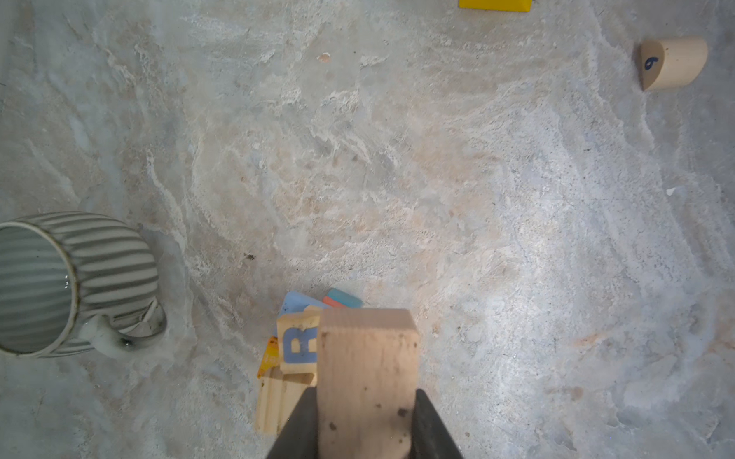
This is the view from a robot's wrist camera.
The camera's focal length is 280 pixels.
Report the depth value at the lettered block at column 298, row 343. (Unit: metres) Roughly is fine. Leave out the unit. 0.15
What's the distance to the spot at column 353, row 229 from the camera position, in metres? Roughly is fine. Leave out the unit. 0.24
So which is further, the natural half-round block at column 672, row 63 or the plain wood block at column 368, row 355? natural half-round block
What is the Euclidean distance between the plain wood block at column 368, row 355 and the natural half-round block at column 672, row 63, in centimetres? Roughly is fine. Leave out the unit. 31
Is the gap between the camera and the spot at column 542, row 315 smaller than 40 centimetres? Yes
